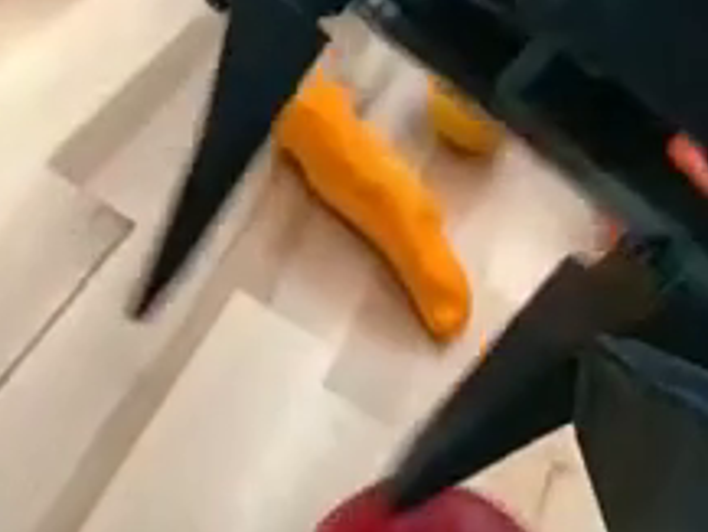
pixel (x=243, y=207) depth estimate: 16.7in.
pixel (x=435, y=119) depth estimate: 20.6in.
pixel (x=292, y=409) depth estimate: 14.3in.
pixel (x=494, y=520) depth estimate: 11.2in.
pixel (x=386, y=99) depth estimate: 21.1in.
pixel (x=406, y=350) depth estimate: 16.3in.
